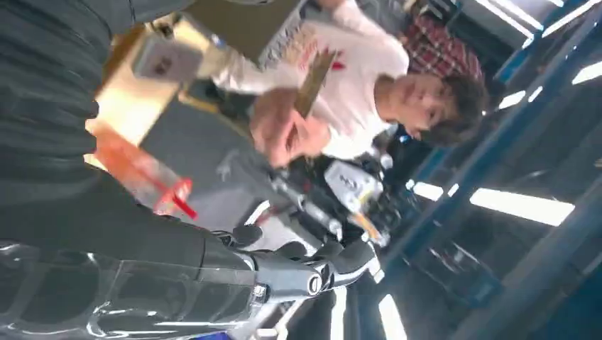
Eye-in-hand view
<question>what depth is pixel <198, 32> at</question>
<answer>I'd say 60.4 cm.</answer>
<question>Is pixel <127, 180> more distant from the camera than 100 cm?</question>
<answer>No.</answer>
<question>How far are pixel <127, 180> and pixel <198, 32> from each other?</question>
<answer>31.8 cm or so.</answer>
